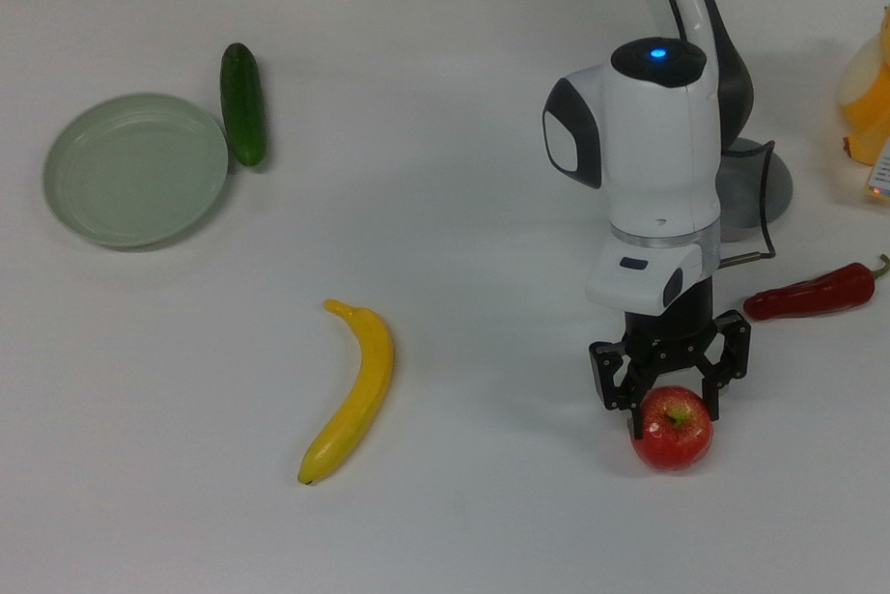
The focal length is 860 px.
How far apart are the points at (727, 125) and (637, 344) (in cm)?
20.0
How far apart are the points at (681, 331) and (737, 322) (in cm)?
7.5
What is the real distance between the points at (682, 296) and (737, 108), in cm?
16.8
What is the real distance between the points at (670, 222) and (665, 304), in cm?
6.2
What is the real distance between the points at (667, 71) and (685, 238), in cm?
12.7
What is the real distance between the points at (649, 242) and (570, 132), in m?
0.109
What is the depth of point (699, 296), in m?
0.700
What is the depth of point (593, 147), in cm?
67.4
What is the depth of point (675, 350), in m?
0.754
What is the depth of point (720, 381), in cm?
78.2
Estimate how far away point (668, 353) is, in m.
0.744
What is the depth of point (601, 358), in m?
0.742
